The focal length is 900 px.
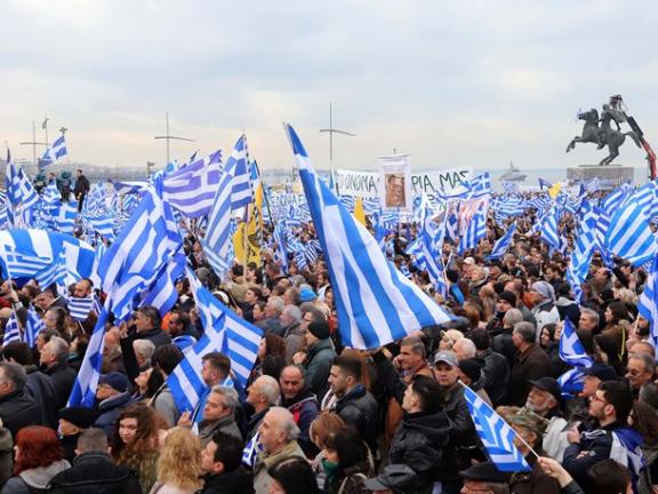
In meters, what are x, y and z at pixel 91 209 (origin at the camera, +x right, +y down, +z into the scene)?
(-6.88, -1.08, 25.76)

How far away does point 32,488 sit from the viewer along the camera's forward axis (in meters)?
5.06

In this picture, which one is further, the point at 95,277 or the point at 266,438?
the point at 95,277

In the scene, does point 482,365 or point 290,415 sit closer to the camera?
point 290,415

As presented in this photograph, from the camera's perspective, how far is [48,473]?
5.15 metres

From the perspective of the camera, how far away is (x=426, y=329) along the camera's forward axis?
9.57 metres

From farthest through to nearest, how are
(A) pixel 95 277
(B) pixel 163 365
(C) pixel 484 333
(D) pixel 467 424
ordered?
1. (A) pixel 95 277
2. (C) pixel 484 333
3. (B) pixel 163 365
4. (D) pixel 467 424

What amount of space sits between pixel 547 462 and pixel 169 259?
16.1 feet

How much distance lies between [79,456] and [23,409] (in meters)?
1.72

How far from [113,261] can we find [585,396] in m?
4.19

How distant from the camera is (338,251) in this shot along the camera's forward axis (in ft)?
19.1

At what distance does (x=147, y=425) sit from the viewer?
5661 mm

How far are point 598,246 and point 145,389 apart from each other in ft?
36.0

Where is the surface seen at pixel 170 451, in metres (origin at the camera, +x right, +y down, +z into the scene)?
(-0.89, 1.15, 5.02)

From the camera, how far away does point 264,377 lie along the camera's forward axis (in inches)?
254

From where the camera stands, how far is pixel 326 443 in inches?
209

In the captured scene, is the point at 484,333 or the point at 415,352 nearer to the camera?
the point at 415,352

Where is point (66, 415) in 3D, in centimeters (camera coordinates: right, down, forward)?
(-176, 113, 594)

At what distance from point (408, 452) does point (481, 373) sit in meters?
2.45

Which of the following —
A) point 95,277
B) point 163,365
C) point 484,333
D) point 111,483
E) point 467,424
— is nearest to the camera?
point 111,483

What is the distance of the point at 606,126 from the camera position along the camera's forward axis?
57514mm

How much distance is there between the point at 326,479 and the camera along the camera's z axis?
210 inches

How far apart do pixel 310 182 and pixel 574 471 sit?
237cm
